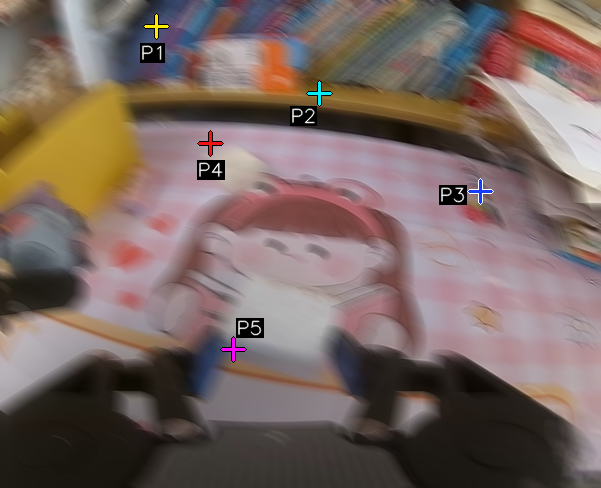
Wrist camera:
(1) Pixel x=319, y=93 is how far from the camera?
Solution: approximately 44.1 centimeters
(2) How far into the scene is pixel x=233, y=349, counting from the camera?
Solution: approximately 12.8 centimeters
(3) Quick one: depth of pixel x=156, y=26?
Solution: approximately 41.9 centimeters
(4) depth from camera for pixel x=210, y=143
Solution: approximately 41.1 centimeters
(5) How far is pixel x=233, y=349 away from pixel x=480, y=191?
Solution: approximately 35.4 centimeters
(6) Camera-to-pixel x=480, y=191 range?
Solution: approximately 35.1 centimeters
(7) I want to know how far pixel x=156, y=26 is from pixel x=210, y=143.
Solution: approximately 26.7 centimeters
